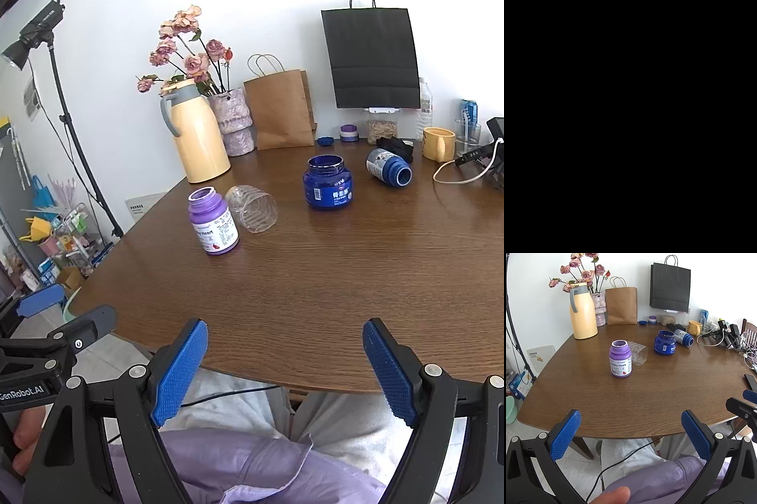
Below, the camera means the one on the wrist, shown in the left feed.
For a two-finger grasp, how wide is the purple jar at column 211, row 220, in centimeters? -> 6.2 centimeters.
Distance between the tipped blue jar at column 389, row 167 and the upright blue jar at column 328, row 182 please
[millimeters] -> 141 millimeters.
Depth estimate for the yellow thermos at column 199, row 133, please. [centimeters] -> 59.3 centimeters.
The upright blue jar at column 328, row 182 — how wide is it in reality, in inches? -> 3.4 inches.
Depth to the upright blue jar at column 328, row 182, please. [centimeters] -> 39.3 centimeters.
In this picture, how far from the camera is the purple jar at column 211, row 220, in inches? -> 13.8 inches.
